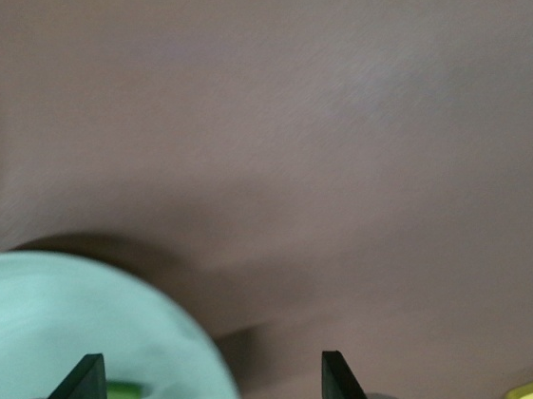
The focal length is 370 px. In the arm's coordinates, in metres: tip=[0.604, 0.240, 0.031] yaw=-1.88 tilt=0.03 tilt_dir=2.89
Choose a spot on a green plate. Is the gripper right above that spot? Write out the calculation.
Green plate: at (18, 316)
Going straight down, the gripper lands at: (218, 321)
Gap right in the image ~ -0.105 m
Gap up in the image ~ 0.007 m
Image right, in the arm's axes = (cos(yaw), sin(yaw)) = (cos(-1.88), sin(-1.88)) = (-0.304, -0.953)
Image up, in the arm's axes = (-sin(yaw), cos(yaw)) = (0.953, -0.304)
Move = gap right * image right + gap up * image up = -0.105 * (-0.304, -0.953) + 0.007 * (0.953, -0.304) = (0.039, 0.098) m
New position = tip + move = (0.604, 0.240) + (0.039, 0.098) = (0.643, 0.338) m
Length of the move = sqrt(0.039**2 + 0.098**2) = 0.105 m
Lined up (within 0.02 m)? 0.105 >= 0.02, so no
